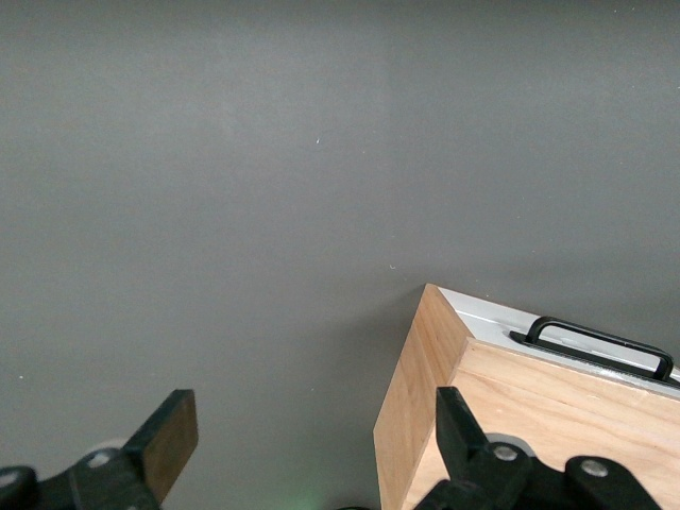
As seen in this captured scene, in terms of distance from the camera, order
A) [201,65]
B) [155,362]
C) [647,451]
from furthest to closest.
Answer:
1. [155,362]
2. [201,65]
3. [647,451]

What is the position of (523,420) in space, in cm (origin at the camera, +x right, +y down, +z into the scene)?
(18.2, 16.2, 41.3)

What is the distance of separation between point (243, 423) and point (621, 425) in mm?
512

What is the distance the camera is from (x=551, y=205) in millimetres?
577

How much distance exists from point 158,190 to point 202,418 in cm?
36.1

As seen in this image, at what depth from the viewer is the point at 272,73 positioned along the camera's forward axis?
54.1cm

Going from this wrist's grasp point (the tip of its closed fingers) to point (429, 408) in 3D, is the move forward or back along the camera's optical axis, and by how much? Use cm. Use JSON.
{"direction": "forward", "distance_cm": 27.5}

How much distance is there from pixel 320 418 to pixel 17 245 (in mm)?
519

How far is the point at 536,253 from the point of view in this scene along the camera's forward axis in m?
0.591

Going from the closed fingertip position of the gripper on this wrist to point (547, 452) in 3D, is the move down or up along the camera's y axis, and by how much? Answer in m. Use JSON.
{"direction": "down", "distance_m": 0.137}

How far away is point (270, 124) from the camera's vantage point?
55.5cm

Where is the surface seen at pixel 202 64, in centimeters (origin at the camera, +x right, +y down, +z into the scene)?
(-18.6, -25.7, 53.8)

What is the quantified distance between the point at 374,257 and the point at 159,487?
48.7cm

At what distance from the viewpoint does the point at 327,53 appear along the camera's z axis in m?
0.535

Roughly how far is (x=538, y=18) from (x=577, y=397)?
46.3 cm

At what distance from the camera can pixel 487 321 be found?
0.485 metres

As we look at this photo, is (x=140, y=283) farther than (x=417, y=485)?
Yes

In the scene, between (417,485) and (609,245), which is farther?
(609,245)

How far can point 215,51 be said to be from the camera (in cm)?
53.5

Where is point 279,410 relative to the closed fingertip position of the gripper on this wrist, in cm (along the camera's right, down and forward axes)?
(-9.0, 17.7, 48.6)

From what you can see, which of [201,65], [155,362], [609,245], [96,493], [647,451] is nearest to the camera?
[96,493]

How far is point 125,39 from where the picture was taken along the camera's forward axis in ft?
1.748

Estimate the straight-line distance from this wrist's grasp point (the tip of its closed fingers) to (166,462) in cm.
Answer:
5.8

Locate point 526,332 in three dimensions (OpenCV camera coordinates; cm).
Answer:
(22.2, 8.8, 49.6)

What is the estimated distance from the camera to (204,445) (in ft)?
2.185

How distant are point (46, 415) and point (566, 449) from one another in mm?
748
